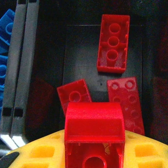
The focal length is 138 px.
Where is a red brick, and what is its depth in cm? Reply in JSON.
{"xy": [94, 122], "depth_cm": 6.7}
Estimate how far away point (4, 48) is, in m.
0.175
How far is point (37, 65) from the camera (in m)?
0.109
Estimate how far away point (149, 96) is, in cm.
13.8
